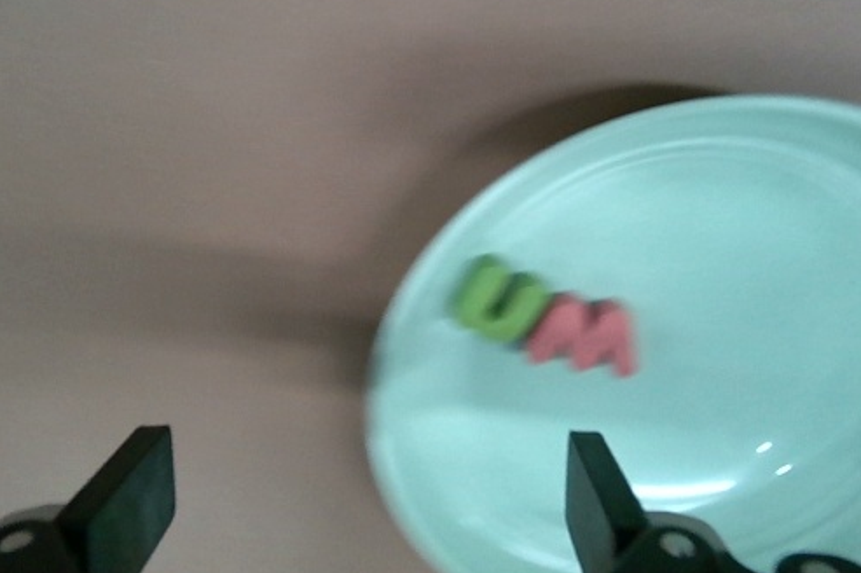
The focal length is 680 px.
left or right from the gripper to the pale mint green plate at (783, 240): right
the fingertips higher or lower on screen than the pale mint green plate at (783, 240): lower
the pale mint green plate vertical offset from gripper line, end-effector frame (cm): 4.3 up
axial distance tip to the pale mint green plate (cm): 4.3
